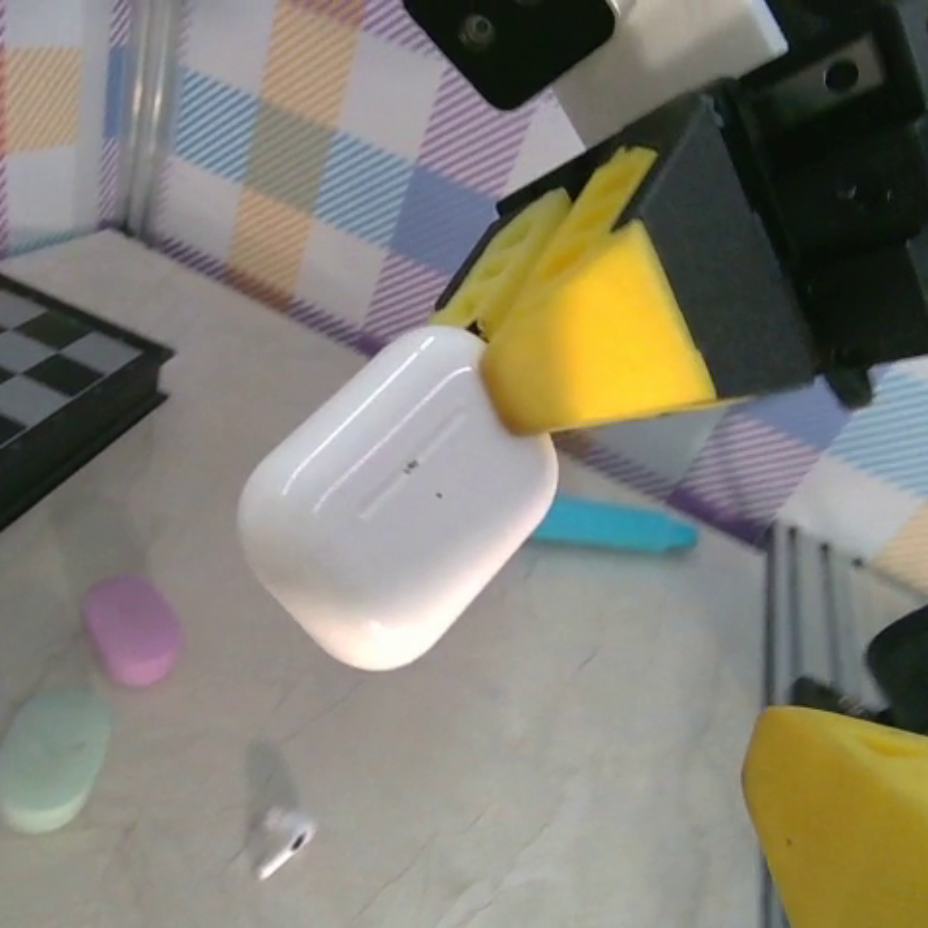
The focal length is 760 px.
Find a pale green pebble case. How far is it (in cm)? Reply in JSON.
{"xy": [53, 760], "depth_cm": 31.3}
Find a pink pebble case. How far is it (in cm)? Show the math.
Pixel: (136, 631)
Edge pixels: (111, 579), (160, 682)
Size in the image = √((160 - 111)² + (682 - 579)²) = 114 px
True size ≈ 6.0 cm
Distance from the camera = focal length × true size / size in the image = 760 × 6.0 / 114 = 40.0 cm
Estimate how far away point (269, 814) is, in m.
0.339
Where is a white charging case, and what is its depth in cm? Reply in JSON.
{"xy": [399, 495], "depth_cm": 12.3}
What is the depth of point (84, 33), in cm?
69.4
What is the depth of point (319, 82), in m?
0.715
